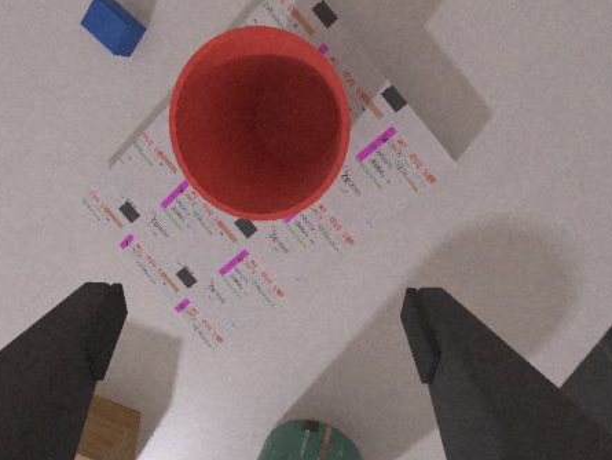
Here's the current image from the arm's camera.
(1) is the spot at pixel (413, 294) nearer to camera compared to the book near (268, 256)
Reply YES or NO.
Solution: YES
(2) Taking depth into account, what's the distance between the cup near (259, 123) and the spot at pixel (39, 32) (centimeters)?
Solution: 16.3 centimeters
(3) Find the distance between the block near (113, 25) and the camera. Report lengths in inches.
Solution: 10.3 inches
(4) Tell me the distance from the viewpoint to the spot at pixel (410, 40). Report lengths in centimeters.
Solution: 25.4 centimeters
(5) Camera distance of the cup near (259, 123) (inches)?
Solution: 10.2 inches
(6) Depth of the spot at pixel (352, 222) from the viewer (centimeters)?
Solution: 26.8 centimeters
